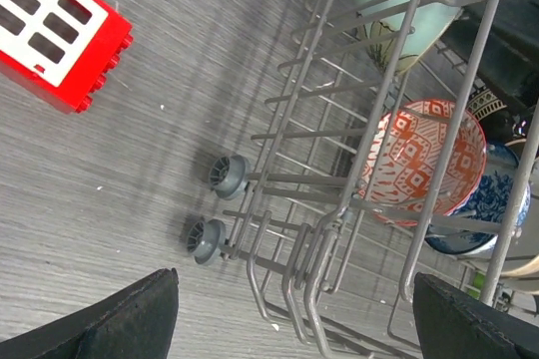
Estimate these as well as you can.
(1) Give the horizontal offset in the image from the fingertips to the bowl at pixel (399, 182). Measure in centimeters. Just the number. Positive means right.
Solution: 9.7
